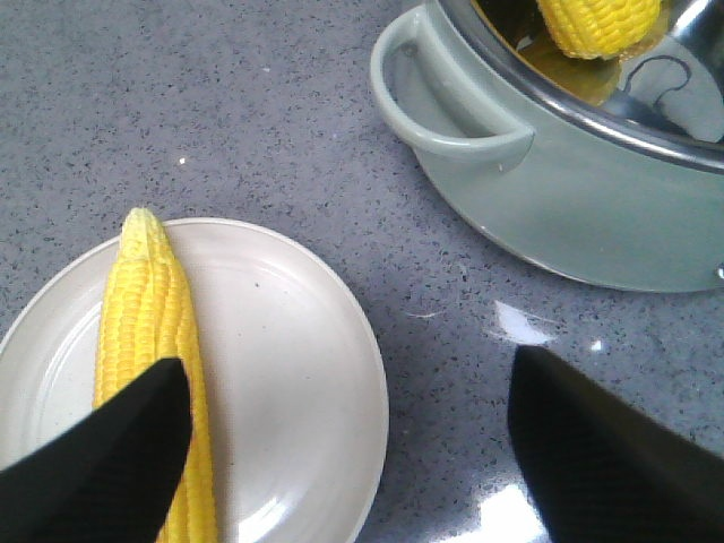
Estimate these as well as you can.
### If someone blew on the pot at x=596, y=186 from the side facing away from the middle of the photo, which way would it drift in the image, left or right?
left

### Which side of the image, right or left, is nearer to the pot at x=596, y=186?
right

